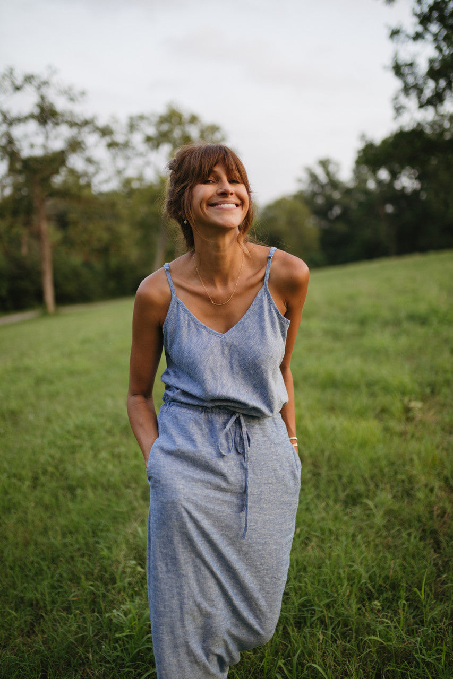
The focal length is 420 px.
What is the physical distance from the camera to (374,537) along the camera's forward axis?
2.58 m

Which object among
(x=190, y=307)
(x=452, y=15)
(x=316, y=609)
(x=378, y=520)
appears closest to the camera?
(x=190, y=307)

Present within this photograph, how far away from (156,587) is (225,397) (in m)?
0.67

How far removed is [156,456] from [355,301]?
9.08 m

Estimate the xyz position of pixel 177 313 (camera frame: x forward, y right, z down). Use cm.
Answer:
(170, -20, -10)

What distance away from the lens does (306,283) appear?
1850 mm

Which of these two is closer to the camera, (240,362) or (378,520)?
(240,362)

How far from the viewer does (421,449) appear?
10.9 feet

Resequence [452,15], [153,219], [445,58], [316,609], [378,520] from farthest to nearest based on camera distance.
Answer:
[153,219] > [445,58] > [452,15] > [378,520] > [316,609]

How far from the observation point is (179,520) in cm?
138

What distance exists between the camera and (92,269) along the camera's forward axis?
3909cm

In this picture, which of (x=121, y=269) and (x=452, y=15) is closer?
(x=452, y=15)

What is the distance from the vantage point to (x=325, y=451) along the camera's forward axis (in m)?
3.51

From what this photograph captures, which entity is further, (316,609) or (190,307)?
(316,609)

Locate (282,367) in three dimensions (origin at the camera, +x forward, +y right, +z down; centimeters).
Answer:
(208, 28, 14)

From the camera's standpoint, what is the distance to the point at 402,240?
44.0 meters

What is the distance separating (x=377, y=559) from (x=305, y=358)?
13.0 ft

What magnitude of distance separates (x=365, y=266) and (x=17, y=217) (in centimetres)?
1795

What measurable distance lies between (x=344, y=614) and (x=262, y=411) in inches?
49.2

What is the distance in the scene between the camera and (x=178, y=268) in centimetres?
183

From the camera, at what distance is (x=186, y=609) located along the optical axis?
54.7 inches

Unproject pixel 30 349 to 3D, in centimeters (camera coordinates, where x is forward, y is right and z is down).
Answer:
(1015, -470, 25)

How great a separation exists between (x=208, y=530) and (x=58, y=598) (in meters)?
1.50
